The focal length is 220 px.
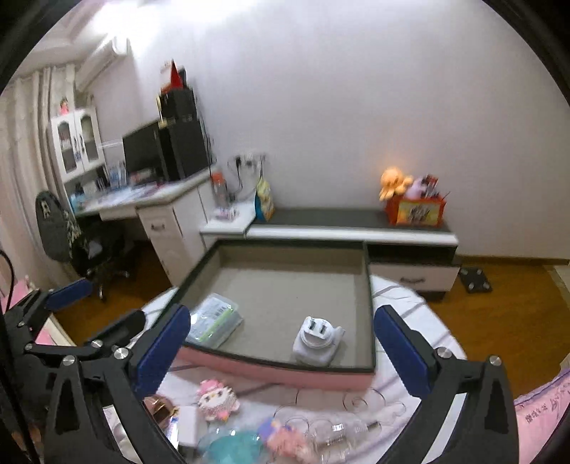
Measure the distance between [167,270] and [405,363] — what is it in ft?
4.675

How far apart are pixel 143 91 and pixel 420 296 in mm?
2398

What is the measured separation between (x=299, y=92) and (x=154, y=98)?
3.586 feet

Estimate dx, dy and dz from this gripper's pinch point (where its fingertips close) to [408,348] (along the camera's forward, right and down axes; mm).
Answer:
(-61, 49, 4)

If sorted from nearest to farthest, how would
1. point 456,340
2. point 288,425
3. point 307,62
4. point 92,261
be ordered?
point 288,425, point 456,340, point 307,62, point 92,261

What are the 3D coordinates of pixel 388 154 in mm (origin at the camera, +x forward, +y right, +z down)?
(1045, 603, -499)

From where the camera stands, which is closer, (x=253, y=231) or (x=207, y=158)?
(x=253, y=231)

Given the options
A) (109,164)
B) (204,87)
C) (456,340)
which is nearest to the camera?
(456,340)

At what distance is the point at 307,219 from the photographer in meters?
1.224

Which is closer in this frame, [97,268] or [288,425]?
[288,425]

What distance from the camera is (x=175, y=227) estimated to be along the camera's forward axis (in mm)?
1039

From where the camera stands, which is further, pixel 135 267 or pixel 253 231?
pixel 135 267

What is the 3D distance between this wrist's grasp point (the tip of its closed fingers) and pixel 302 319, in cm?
17.6

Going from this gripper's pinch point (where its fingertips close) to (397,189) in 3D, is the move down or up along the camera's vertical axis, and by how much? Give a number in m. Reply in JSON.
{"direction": "up", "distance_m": 0.311}

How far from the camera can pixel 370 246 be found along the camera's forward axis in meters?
1.015

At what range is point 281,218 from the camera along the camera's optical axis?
4.143ft

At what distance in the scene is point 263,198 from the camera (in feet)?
4.039

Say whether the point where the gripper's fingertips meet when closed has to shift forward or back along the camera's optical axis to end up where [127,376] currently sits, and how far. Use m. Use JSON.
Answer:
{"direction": "back", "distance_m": 0.080}

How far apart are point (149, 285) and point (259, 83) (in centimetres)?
161.1

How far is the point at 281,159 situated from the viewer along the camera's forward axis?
4.054 feet

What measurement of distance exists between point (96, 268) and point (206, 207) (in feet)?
3.672

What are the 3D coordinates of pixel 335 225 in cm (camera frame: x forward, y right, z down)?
(112.2, 28.6, -9.8)

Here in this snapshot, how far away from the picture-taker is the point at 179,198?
102.9 centimetres

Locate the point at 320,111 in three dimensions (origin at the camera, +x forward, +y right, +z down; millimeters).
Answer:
(1025, 219, -724)

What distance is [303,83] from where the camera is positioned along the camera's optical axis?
3.145ft

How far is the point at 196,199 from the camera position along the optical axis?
1.165 m

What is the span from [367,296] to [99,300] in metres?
2.040
